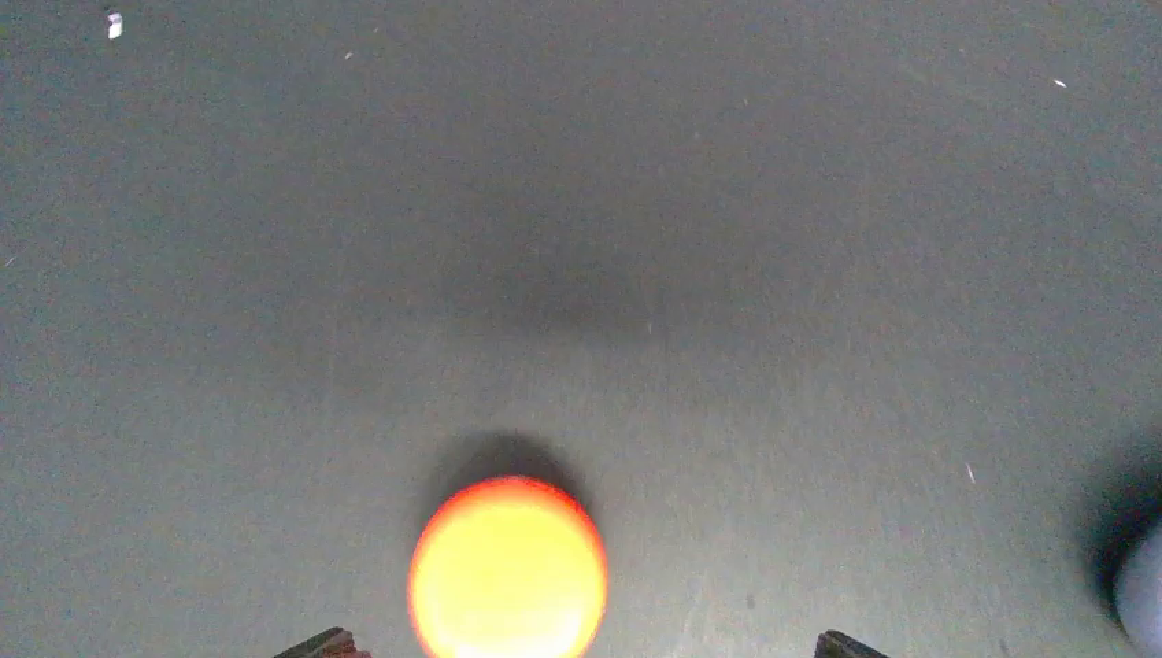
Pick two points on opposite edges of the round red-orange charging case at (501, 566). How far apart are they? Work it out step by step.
True span ≈ 4.6 cm
Edges: (410, 566), (606, 566)
Apparent span = 606 - 410 = 196 px
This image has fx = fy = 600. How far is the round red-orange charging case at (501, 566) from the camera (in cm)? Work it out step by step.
Distance from the camera = focal length * true span / apparent span = 600 * 4.6 / 196 = 14.1 cm
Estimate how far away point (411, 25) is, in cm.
16.6
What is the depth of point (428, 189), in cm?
16.4
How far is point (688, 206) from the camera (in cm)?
16.4
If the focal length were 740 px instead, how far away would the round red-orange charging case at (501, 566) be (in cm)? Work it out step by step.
Distance from the camera = focal length * true span / apparent span = 740 * 4.6 / 196 = 17.4 cm
